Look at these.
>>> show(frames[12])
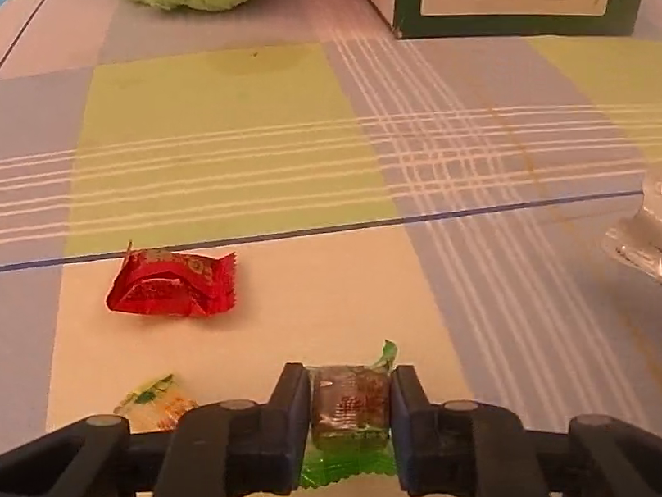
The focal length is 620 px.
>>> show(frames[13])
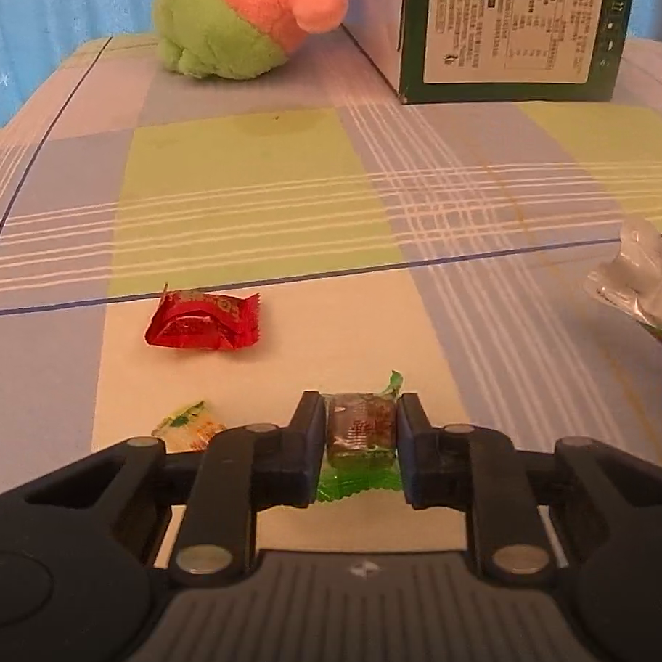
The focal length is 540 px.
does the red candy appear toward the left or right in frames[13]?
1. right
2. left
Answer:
2.
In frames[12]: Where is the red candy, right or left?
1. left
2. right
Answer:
1.
